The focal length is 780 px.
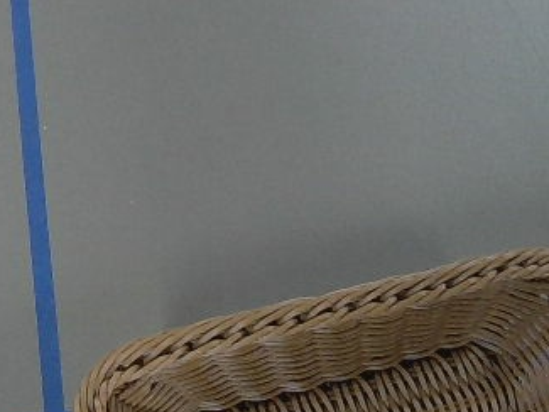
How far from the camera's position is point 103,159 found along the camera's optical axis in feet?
1.39

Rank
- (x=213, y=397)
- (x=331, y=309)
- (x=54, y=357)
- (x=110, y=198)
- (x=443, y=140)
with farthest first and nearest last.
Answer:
(x=443, y=140), (x=110, y=198), (x=54, y=357), (x=213, y=397), (x=331, y=309)

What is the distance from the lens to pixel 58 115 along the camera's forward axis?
429 millimetres

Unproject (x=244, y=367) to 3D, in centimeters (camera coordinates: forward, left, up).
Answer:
(35.1, 1.4, -7.3)

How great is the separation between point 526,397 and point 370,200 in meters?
0.13

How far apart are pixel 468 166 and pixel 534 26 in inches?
3.84

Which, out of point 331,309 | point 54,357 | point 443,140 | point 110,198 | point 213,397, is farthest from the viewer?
point 443,140

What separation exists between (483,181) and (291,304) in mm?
156

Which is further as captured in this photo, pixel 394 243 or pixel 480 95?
pixel 480 95

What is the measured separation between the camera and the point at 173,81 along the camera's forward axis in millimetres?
441

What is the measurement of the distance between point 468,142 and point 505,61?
5.6 cm

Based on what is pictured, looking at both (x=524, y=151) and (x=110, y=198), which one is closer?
(x=110, y=198)

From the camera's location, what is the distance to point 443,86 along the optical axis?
45.4 centimetres

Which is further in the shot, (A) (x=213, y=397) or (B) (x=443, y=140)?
(B) (x=443, y=140)

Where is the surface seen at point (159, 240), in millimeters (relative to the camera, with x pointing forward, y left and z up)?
(411, 61, -18)

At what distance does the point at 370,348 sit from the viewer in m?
0.37

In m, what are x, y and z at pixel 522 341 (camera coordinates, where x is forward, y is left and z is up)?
(0.382, -0.119, -0.066)

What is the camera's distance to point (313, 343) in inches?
13.83

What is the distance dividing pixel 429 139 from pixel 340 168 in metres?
0.05

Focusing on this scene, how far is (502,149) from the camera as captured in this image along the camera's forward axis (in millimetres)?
445

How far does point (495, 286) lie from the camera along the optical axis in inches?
13.88

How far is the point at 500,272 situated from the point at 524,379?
67 millimetres

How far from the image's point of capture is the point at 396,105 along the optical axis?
1.470 ft
